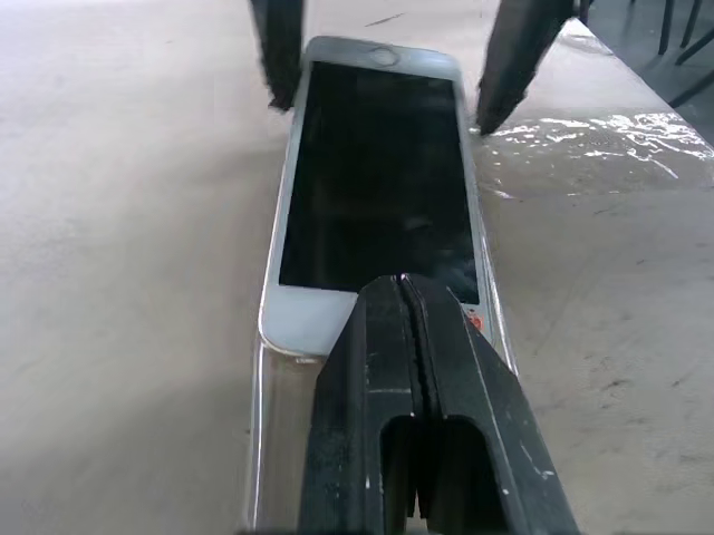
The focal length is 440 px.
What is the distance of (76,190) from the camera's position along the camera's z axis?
146mm

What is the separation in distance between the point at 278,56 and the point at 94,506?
126 millimetres

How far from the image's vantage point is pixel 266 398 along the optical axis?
0.330ft

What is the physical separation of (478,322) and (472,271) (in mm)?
14

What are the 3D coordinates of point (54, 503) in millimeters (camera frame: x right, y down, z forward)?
(-61, 47, 87)

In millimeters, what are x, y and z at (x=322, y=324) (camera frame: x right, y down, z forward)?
(-8, 13, 104)

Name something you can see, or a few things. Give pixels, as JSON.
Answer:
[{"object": "clear plastic phone case", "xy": [273, 446]}]

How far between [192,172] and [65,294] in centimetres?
5.6

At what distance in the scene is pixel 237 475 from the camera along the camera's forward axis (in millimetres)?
91

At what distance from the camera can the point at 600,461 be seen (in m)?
0.093

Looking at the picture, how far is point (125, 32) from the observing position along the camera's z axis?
21.5 centimetres

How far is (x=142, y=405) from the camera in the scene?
0.329ft

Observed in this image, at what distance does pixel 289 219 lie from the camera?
0.117 m

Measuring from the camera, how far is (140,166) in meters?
0.153

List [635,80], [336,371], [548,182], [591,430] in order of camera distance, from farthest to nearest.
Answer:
[635,80] → [548,182] → [591,430] → [336,371]

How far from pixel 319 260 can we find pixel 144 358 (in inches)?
1.93

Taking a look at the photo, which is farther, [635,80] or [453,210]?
[635,80]

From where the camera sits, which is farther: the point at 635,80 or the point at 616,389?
the point at 635,80
